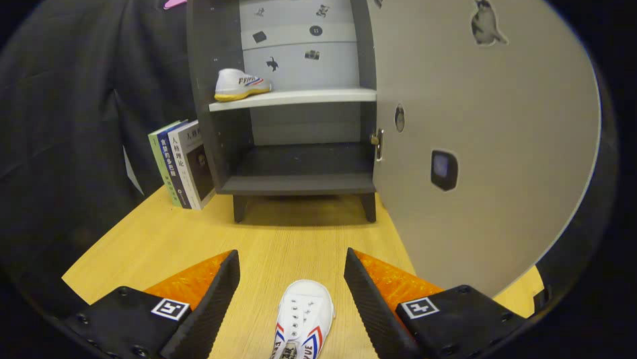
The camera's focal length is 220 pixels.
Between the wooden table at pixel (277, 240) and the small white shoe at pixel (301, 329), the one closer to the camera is the small white shoe.
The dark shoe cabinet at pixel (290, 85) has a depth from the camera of 23.3 inches.
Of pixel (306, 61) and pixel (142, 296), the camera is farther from pixel (306, 61).
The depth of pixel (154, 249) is 14.6 inches.
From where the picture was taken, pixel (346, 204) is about 20.7 inches away.
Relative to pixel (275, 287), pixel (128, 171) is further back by 16.1 inches.
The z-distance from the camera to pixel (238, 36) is 18.9 inches.
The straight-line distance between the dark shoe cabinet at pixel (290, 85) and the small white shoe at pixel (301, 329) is 25.9 inches.
